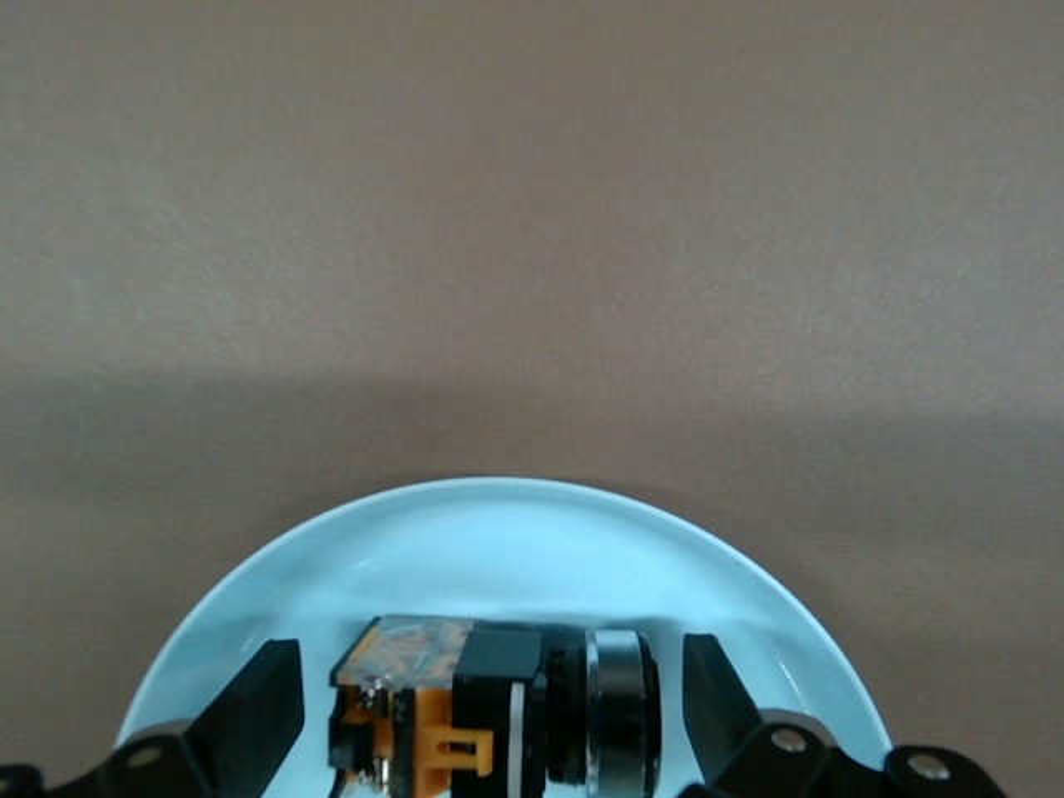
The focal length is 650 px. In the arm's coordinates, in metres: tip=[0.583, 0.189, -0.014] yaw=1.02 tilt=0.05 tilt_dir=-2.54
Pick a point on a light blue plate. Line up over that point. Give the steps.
Light blue plate: at (499, 532)
Where the gripper would land: (496, 649)
Offset right in the image ≈ 0.003 m
Offset up in the image ≈ 0.032 m
Image right, in the arm's axes = (cos(yaw), sin(yaw)) = (cos(1.02), sin(1.02)) = (0.523, 0.852)
Image up, in the arm's axes = (-sin(yaw), cos(yaw)) = (-0.852, 0.523)
Move = offset right * image right + offset up * image up = 0.003 * (0.523, 0.852) + 0.032 * (-0.852, 0.523) = (-0.026, 0.019) m
Target = tip + move = (0.583, 0.189) + (-0.026, 0.019) = (0.557, 0.208) m
Distance to move = sqrt((-0.026)^2 + 0.019^2) = 0.032 m
Lined up to begin with (within 0.02 m)? 0.032 >= 0.02, so no
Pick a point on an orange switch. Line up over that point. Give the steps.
Orange switch: at (499, 709)
Where the gripper would land: (496, 649)
Offset right in the image ≈ 0.006 m
Offset up in the image ≈ 0.006 m, after correcting for the viewing angle (in raw pixels, the point is below the landing spot)
Image right, in the arm's axes = (cos(yaw), sin(yaw)) = (cos(1.02), sin(1.02)) = (0.523, 0.852)
Image up, in the arm's axes = (-sin(yaw), cos(yaw)) = (-0.852, 0.523)
Move = offset right * image right + offset up * image up = 0.006 * (0.523, 0.852) + 0.006 * (-0.852, 0.523) = (-0.002, 0.008) m
Target = tip + move = (0.583, 0.189) + (-0.002, 0.008) = (0.581, 0.197) m
Distance to move = sqrt((-0.002)^2 + 0.008^2) = 0.008 m
Lined up to begin with (within 0.02 m)? 0.008 < 0.02, so yes
